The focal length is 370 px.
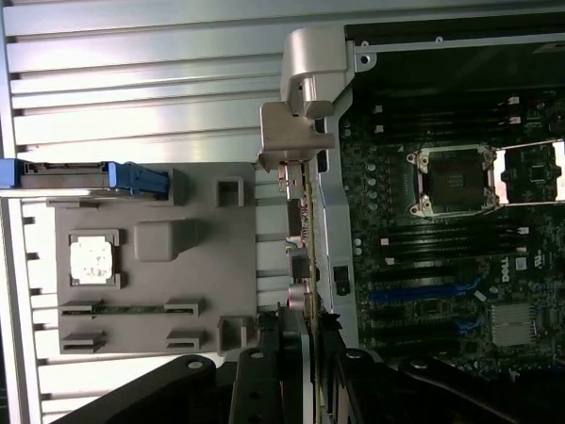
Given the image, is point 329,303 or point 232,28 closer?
point 329,303

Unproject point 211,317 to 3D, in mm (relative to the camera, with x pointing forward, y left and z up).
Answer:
(405, 78, -116)

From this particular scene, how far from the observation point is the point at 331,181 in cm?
26.0

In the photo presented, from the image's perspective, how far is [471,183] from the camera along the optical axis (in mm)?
397

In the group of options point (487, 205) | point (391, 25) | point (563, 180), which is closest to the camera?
point (391, 25)

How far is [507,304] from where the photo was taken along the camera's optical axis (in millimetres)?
399

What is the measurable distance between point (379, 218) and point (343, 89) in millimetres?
178

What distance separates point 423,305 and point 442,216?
0.322 ft

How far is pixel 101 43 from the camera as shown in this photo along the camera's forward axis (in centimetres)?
40.7

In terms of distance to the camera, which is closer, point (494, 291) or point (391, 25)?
point (391, 25)

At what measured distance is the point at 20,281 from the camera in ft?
1.332

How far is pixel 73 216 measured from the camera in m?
0.399

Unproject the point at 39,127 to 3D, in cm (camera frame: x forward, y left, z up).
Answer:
(40.7, 27.1, 9.4)

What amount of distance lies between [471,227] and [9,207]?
506 millimetres

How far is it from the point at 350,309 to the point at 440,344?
0.213 metres

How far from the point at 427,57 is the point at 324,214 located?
0.450 feet

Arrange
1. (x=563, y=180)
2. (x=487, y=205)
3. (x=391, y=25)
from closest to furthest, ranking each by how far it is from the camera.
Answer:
(x=391, y=25) < (x=563, y=180) < (x=487, y=205)

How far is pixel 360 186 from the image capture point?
1.295 feet

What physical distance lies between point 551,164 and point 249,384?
43.5cm

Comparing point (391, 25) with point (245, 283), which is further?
point (245, 283)

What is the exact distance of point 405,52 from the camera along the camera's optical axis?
251mm

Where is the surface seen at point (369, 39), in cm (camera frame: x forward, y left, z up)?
(24.5, -5.7, 11.4)

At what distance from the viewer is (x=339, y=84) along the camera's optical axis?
24.7 centimetres
